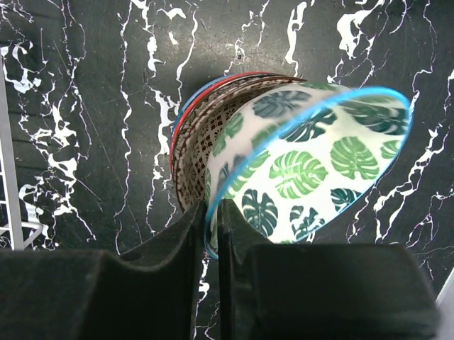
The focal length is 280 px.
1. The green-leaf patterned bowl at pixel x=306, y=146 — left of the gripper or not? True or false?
false
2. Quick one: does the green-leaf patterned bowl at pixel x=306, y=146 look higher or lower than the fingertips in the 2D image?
higher
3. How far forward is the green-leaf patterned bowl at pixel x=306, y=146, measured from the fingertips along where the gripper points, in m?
0.050
